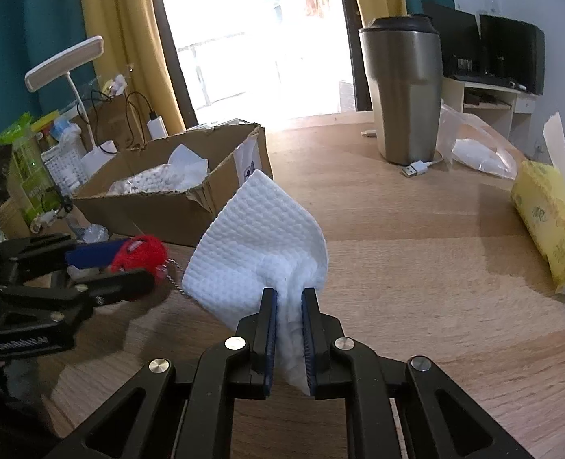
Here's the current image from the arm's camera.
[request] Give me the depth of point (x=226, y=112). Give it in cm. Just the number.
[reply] 196.7
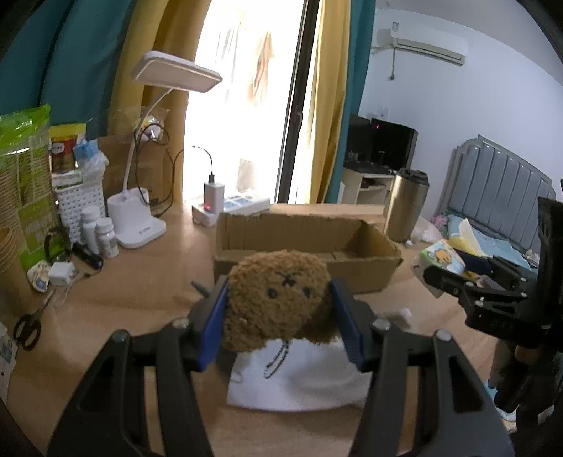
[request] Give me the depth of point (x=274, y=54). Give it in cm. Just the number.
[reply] 136.0
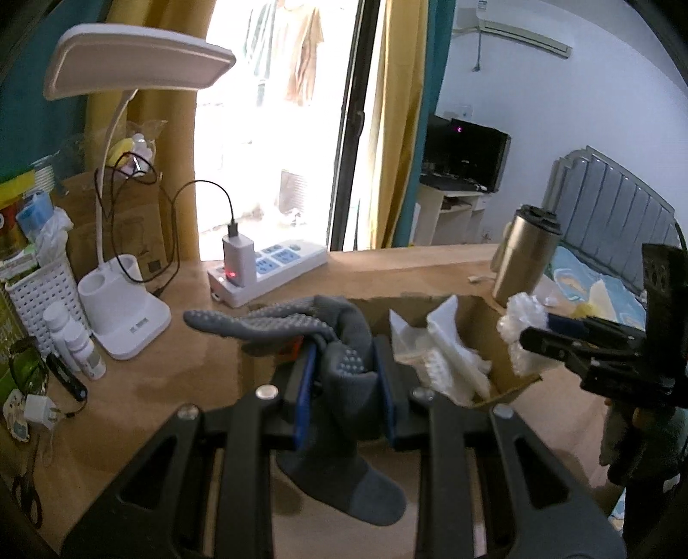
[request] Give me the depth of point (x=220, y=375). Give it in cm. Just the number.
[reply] 23.2
